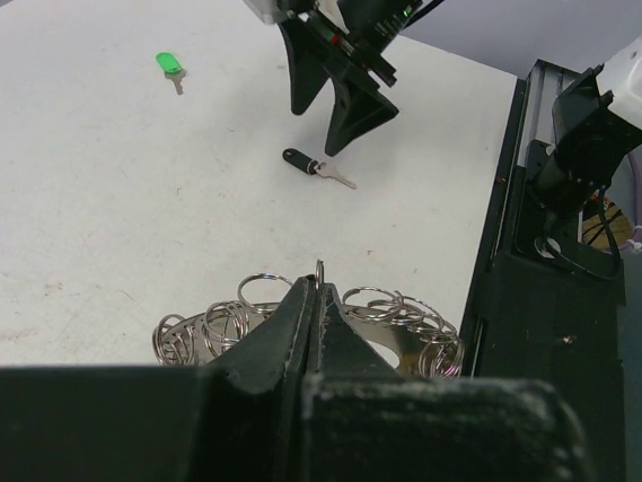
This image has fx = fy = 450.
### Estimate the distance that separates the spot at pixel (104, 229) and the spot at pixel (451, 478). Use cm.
45.6

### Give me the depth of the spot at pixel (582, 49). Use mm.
663

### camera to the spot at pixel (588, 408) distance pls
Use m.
0.382

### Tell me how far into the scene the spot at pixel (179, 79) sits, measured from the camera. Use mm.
567

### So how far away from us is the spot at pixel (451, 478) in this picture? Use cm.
2.9

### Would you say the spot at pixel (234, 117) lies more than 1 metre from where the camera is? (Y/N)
N.

